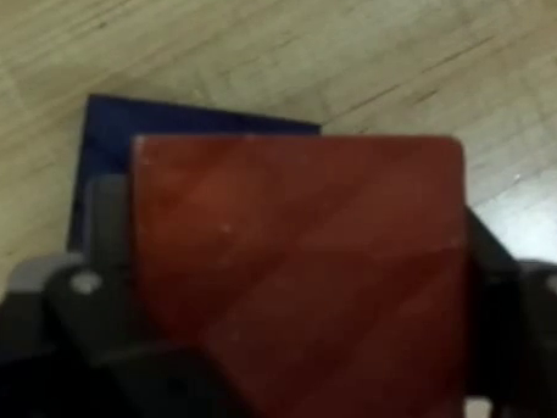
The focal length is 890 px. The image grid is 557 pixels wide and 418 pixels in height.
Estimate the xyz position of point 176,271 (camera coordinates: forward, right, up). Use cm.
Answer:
(12.9, -1.5, -0.9)

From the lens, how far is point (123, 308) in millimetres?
115

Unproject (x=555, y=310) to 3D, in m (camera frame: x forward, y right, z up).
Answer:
(0.128, 0.035, -0.013)

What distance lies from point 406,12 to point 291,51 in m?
0.032

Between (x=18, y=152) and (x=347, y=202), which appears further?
(x=18, y=152)

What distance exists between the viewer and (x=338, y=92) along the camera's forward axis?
24.3 cm

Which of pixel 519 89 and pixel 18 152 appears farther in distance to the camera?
pixel 519 89

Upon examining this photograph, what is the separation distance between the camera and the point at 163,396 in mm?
93

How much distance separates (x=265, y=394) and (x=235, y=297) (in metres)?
0.014

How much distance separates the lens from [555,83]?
254 millimetres

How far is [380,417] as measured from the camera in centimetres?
13.6

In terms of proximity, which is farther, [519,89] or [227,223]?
[519,89]

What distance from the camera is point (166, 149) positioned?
129 mm

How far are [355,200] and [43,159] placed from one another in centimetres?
12.0

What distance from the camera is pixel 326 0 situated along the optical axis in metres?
0.239

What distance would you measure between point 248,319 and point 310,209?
1.8 centimetres

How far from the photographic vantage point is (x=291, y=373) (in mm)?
133

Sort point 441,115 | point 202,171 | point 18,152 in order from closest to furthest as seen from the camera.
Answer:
1. point 202,171
2. point 18,152
3. point 441,115

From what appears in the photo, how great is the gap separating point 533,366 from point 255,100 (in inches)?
5.46

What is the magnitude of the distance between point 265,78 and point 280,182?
0.365 feet

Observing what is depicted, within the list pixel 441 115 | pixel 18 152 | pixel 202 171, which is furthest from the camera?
pixel 441 115

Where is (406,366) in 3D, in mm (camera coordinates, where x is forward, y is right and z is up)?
(136, 18, -22)

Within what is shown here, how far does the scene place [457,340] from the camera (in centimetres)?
13.9
